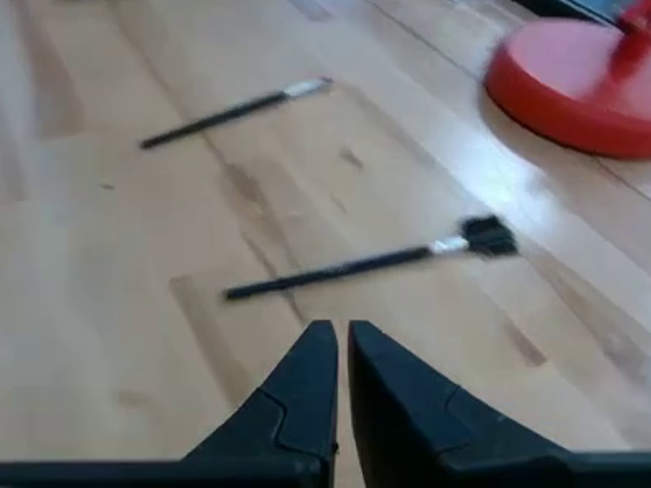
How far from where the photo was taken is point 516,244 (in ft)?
0.926

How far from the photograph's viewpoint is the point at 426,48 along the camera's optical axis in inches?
16.84

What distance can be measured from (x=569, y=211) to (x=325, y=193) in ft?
0.452

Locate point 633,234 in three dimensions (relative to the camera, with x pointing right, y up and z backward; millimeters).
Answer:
(168, 5, -300)

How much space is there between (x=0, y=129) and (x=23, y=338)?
0.500ft

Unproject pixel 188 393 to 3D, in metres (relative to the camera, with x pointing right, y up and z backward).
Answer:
(-0.053, -0.058, -0.204)

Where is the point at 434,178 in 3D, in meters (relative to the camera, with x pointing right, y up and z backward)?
(0.062, 0.037, -0.314)

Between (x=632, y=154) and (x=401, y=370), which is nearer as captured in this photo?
(x=401, y=370)

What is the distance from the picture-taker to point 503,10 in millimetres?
495

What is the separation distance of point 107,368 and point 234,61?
25.1cm

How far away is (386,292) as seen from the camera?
0.251 m

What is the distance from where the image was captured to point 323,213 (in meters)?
0.283

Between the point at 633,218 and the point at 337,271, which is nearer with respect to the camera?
the point at 337,271

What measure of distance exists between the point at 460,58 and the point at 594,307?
0.785ft

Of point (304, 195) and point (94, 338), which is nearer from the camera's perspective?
point (94, 338)

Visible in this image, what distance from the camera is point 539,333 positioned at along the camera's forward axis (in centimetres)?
24.5

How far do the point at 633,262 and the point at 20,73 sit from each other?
38.3 centimetres

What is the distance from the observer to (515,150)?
343mm

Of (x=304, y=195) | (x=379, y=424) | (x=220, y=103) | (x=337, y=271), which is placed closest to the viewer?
(x=379, y=424)

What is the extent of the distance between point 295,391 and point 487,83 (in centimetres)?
36.5

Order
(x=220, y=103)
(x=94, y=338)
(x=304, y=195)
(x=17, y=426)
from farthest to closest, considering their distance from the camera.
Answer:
1. (x=220, y=103)
2. (x=304, y=195)
3. (x=94, y=338)
4. (x=17, y=426)

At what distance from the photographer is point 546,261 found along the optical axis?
278 millimetres

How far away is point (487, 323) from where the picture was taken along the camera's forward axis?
245 millimetres
